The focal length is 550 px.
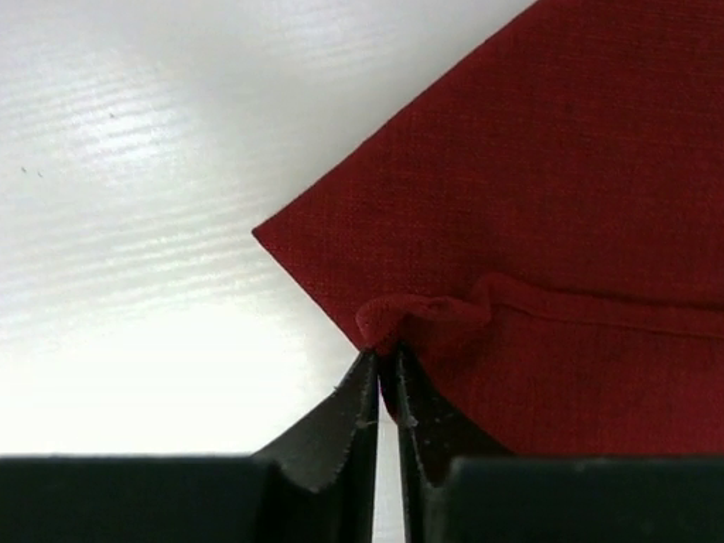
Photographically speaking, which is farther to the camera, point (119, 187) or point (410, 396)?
point (119, 187)

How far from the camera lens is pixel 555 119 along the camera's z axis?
0.177 metres

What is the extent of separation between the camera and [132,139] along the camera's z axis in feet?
0.574

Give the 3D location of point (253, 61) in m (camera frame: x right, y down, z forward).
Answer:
(-0.033, -0.064, 0.172)

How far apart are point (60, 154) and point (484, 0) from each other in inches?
5.48

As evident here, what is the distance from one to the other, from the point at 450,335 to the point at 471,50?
91 millimetres

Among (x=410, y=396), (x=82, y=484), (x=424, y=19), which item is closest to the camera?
(x=82, y=484)

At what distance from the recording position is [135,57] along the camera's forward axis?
172 millimetres

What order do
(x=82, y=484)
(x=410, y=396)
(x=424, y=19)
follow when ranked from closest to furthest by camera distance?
(x=82, y=484), (x=410, y=396), (x=424, y=19)

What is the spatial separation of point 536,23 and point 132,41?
0.408 feet

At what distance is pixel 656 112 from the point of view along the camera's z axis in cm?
17.7

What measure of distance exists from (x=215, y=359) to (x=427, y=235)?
0.080 m

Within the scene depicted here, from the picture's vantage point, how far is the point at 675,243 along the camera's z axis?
0.182m

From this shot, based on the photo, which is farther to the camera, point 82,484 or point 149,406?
point 149,406

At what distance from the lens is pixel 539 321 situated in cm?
18.2

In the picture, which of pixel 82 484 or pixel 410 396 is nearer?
pixel 82 484

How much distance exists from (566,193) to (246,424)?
0.131 meters

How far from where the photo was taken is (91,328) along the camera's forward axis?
0.598 feet

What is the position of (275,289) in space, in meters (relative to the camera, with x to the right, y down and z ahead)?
(-0.028, 0.006, 0.180)

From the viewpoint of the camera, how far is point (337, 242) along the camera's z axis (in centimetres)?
17.8

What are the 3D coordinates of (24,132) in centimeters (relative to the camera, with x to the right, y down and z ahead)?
(-10.3, -4.3, 17.5)

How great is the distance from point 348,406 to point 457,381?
0.287 ft

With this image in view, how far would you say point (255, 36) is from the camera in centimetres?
17.1
